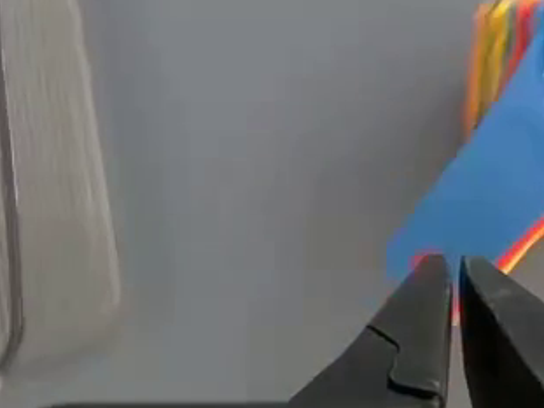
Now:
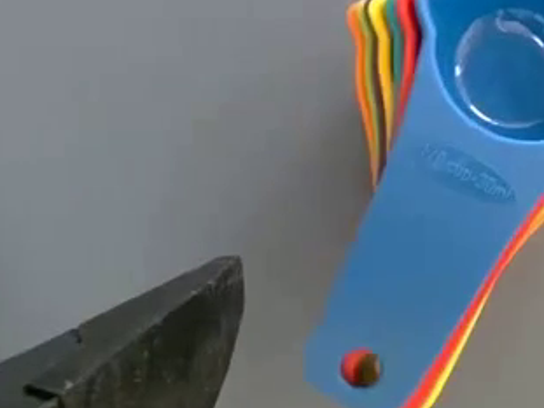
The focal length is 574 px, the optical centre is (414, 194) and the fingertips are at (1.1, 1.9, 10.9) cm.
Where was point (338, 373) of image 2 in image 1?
[409, 267]
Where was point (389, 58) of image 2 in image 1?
[500, 50]
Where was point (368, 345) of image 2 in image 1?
[435, 252]
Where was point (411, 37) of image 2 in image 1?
[522, 38]
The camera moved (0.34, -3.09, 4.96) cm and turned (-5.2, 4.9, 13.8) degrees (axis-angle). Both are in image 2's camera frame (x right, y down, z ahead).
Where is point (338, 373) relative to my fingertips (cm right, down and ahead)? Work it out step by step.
Same point in image 1: (409, 267)
Lens distortion: small
Corrected for the turn = (409, 267) rotated by (5.2, -4.9, -13.8) degrees = (372, 220)
Parallax in y = 220 - 373 = -153 px
Pixels from centre = 220 - 194 = 26 px
Depth = (focal length * move down - pixels from centre * move ahead) / parallax = (574 * (-3.09) - 26 * 4.96) / (-153) = (-1773.66 - 128.96) / (-153) = -1902.62 / (-153) = 12.4 cm
Right of the camera = (x - centre x) * depth / focal length = (338 - 414) * 12.4 / 574 = -1.6 cm
Down from the camera = (y - centre y) * depth / focal length = (373 - 194) * 12.4 / 574 = 3.9 cm
Offset = (right, down, depth) - fingertips = (-1.6, 3.9, 12.4) - (1.1, 1.9, 10.9) = (-2.7, 2.0, 1.5) cm
Between the fingers? no
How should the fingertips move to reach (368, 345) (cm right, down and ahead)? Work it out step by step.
Same point in image 1: (435, 252)
Lens distortion: small
Corrected for the turn = (435, 252) rotated by (5.2, -4.9, -13.8) degrees = (393, 199)
Parallax in y = 199 - 345 = -146 px
Pixels from centre = 199 - 194 = 5 px
Depth = (focal length * move down - pixels from centre * move ahead) / parallax = (574 * (-3.09) - 5 * 4.96) / (-146) = (-1773.66 - 24.8) / (-146) = -1798.46 / (-146) = 12.3 cm
Right of the camera = (x - centre x) * depth / focal length = (368 - 414) * 12.3 / 574 = -1.0 cm
Down from the camera = (y - centre y) * depth / focal length = (345 - 194) * 12.3 / 574 = 3.2 cm
Offset = (right, down, depth) - fingertips = (-1.0, 3.2, 12.3) - (1.1, 1.9, 10.9) = (-2.1, 1.3, 1.4) cm
Between the fingers? maybe
